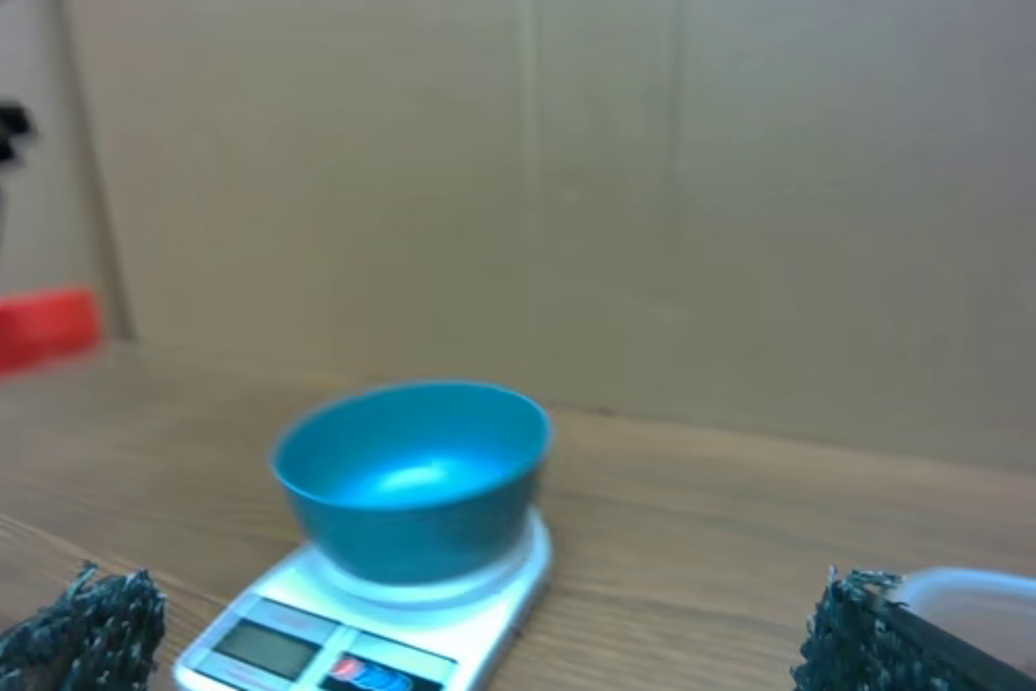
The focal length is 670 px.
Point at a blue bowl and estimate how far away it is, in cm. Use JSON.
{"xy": [407, 465], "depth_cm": 48.1}
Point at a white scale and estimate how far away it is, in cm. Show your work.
Location: (339, 659)
Edge pixels: (174, 674), (520, 620)
Span in pixels = √((520 − 174)² + (674 − 620)²) = 350 px
Real span ≈ 18.7 cm
Distance from the camera = focal length × real span ÷ span in pixels = 670 × 18.7 ÷ 350 = 35.8 cm
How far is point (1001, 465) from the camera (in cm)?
52.5
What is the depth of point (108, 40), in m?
0.838
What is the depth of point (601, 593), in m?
0.415
